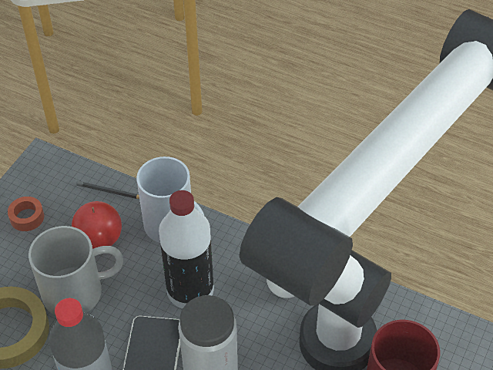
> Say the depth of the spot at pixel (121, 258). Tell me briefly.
1.29 m, roughly.
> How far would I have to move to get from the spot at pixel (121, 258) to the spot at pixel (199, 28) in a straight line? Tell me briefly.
Just about 1.58 m.
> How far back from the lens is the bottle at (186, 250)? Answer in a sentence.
That's 1.20 m.
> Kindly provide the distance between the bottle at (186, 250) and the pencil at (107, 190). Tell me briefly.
Close to 0.28 m.
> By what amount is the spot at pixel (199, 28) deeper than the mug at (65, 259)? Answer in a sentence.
My estimate is 1.44 m.
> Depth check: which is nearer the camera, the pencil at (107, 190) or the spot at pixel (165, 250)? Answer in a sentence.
The nearer one is the spot at pixel (165, 250).
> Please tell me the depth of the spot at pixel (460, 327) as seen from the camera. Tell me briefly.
Around 1.28 m.
